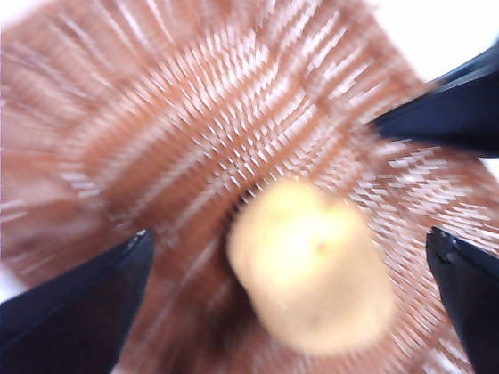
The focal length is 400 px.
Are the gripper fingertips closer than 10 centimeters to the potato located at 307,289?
yes
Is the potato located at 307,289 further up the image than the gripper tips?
no
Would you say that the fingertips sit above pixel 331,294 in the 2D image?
yes
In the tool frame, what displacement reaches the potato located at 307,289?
0.7 centimeters right, then 4.1 centimeters down, then 2.8 centimeters forward
